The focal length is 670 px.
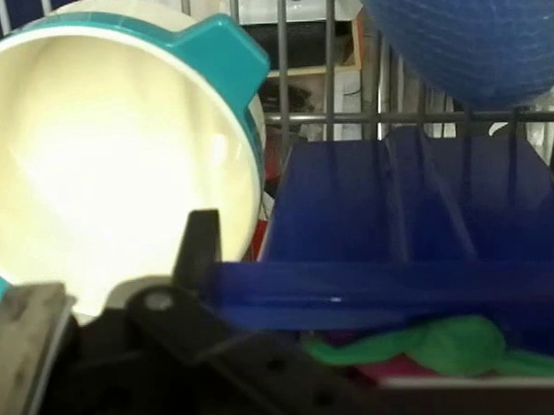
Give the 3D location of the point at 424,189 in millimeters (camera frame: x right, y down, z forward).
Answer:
(53, -7, 239)

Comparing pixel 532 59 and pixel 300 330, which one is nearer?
pixel 300 330

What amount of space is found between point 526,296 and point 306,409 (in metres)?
0.105

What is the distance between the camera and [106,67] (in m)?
0.287

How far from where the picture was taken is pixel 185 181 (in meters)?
0.304

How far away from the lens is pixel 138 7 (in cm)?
24.9

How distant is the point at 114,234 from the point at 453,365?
7.20 inches

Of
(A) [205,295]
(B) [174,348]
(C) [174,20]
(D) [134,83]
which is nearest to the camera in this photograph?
(B) [174,348]

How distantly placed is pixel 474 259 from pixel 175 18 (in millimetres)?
141

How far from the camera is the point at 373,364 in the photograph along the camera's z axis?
0.181 meters

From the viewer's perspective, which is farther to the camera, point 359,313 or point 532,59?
point 532,59

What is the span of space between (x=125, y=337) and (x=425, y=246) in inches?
4.43

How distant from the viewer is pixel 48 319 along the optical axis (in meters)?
0.108

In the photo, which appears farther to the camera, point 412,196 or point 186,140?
point 186,140

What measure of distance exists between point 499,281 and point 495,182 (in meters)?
0.077

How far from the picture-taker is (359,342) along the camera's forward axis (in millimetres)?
184

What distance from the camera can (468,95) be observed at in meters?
0.228

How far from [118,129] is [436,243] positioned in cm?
16.3

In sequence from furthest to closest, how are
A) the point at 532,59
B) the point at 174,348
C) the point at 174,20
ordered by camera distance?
the point at 174,20, the point at 532,59, the point at 174,348

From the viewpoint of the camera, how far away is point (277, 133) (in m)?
0.304

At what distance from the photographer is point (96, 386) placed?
0.116 meters

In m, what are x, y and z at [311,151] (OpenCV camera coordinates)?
(0.015, -0.023, 0.282)

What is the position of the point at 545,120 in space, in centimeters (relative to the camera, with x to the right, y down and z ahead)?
(11.3, -3.7, 27.9)
